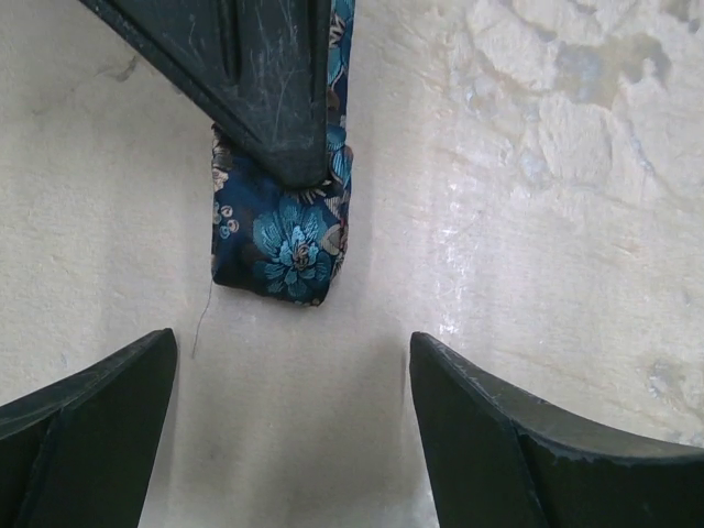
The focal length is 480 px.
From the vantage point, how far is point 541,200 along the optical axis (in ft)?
0.588

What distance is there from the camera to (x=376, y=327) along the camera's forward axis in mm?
163

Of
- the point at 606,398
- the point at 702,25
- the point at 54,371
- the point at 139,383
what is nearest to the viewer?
the point at 139,383

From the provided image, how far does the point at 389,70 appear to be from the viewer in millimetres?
178

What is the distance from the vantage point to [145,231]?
6.14 inches

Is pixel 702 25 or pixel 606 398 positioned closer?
pixel 606 398

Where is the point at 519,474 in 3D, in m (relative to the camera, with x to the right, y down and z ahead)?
(0.025, 0.032, 0.073)

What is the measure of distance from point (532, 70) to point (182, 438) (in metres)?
0.183

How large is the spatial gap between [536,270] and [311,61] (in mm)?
109

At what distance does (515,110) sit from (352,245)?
81 mm

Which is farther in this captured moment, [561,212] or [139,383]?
[561,212]

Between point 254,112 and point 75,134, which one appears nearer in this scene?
point 254,112

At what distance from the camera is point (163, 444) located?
0.147 meters

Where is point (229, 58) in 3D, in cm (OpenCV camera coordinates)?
(-2.9, -4.9, 11.0)

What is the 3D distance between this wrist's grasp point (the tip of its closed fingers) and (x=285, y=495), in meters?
0.050

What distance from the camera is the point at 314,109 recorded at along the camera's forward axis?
0.119 m

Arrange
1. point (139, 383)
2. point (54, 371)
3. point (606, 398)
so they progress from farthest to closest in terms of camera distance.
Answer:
point (606, 398), point (54, 371), point (139, 383)

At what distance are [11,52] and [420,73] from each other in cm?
14.8

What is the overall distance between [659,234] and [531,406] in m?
0.128

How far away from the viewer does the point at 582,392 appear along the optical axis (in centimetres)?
17.1

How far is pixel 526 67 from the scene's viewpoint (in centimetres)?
18.7

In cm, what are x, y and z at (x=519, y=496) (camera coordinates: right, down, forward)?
(2.5, 3.5, 7.3)

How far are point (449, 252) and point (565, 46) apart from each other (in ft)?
0.315

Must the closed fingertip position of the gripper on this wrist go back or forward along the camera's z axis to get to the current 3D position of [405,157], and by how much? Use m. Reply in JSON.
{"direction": "forward", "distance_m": 0.027}

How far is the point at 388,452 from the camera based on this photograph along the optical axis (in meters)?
0.158

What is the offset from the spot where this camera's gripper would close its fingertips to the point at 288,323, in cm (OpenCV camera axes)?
(-0.2, -0.5, 1.2)

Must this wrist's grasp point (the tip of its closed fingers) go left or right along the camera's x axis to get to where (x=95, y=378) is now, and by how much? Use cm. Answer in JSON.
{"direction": "left", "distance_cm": 3.7}
